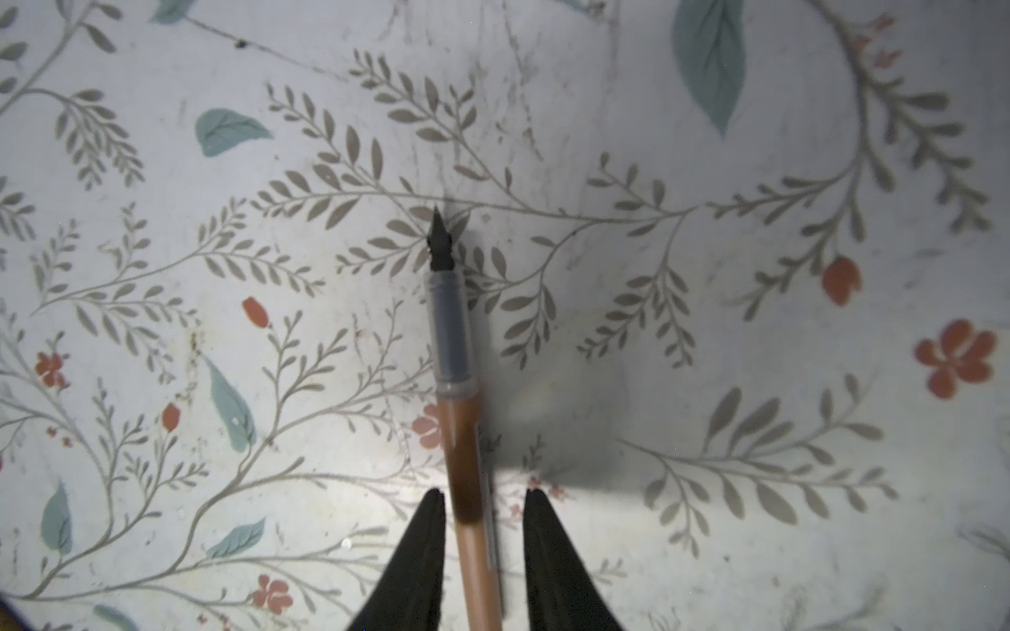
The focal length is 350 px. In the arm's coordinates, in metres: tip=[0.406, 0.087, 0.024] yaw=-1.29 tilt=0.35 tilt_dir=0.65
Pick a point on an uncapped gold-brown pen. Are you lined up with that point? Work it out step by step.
Uncapped gold-brown pen: pixel (458, 437)
Spot straight below the gripper: (496, 488)
Gap right in the image ~ -0.010 m
Gap up in the image ~ 0.017 m
Image right, in the arm's axes = (cos(yaw), sin(yaw)) = (cos(-1.29), sin(-1.29)) = (0.277, -0.961)
Image up, in the arm's axes = (-sin(yaw), cos(yaw)) = (0.961, 0.277)
Move = gap right * image right + gap up * image up = -0.010 * (0.277, -0.961) + 0.017 * (0.961, 0.277) = (0.014, 0.014) m
Goal = tip + move = (0.406, 0.087) + (0.014, 0.014) = (0.420, 0.101) m
Length of the move = sqrt(0.014**2 + 0.014**2) = 0.01980 m
Lined up (within 0.02 m)? 0.01980 < 0.02, so yes
